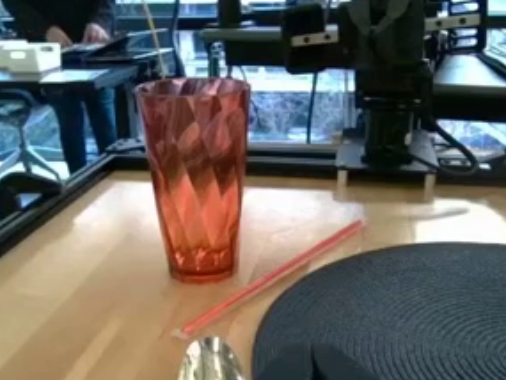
If the red straw were mistakenly moved to exactly where the cup is, would it shift to the left or right?
left

With scissors working up from the picture's bottom, which of the cup or the red straw do they reach first?
the red straw

In image coordinates where y increases downward, which object has the smaller y value: the red straw or the cup?
the cup

With pixel x increasing to the right, is the red straw's x-coordinate minus the image centre's x positive or negative?
positive

